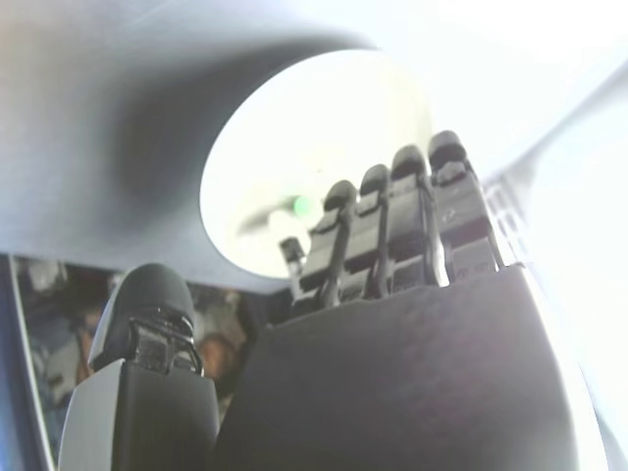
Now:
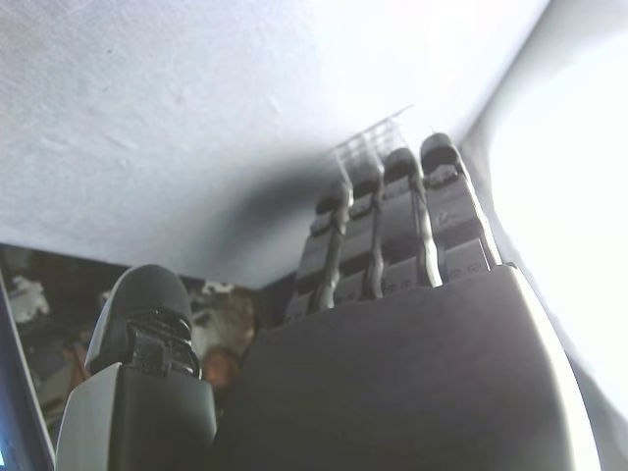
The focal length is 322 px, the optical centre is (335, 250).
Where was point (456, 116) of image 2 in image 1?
[510, 148]
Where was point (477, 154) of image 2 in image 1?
[521, 186]
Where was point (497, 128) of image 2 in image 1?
[549, 162]
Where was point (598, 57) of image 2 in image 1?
out of view
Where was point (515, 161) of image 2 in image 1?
[564, 200]
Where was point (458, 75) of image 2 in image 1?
[526, 109]
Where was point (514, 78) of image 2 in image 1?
[580, 114]
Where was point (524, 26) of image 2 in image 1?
[608, 66]
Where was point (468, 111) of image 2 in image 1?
[523, 143]
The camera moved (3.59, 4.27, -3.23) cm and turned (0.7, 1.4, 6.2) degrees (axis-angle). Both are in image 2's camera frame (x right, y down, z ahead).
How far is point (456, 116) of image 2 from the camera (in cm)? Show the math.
In image 1: (510, 148)
Lens distortion: small
Corrected for the turn = (510, 148) rotated by (-0.7, -1.4, -6.2) degrees = (488, 136)
Disparity in x = 488 - 456 = 32 px
Pixels from centre = 488 - 335 = 153 px
Depth = (focal length · move right - pixels from centre · move ahead) / disparity = (322 · 3.59 - 153 · (-3.23)) / 32 = (1155.98 - (-494.19)) / 32 = 1650.17 / 32 = 51.6 cm
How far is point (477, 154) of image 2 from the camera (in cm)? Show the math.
In image 1: (521, 186)
Lens distortion: small
Corrected for the turn = (521, 186) rotated by (-0.7, -1.4, -6.2) degrees = (503, 172)
Disparity in x = 503 - 477 = 26 px
Pixels from centre = 503 - 335 = 168 px
Depth = (focal length · move right - pixels from centre · move ahead) / disparity = (322 · 3.59 - 168 · (-3.23)) / 26 = (1155.98 - (-542.64)) / 26 = 1698.62 / 26 = 65.3 cm
